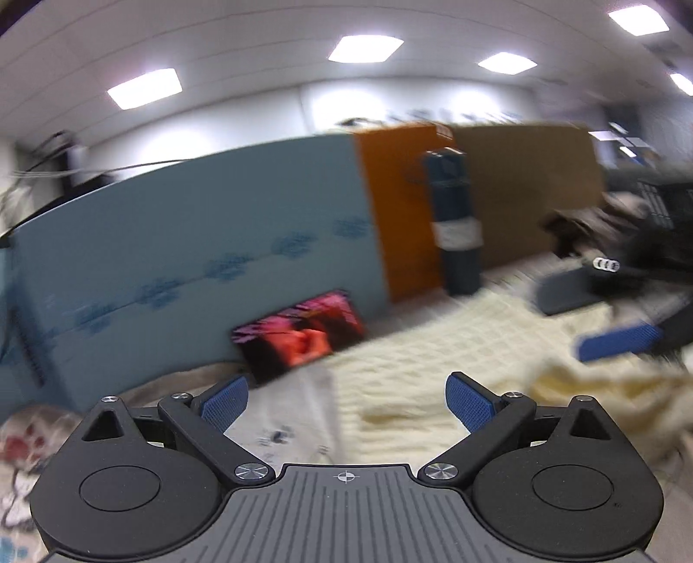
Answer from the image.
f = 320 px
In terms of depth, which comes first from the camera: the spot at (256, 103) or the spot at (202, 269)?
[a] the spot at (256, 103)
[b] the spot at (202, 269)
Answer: [b]
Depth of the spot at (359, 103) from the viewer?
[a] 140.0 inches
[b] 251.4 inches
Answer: [a]
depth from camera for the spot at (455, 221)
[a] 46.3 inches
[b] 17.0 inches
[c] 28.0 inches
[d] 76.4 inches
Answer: [b]
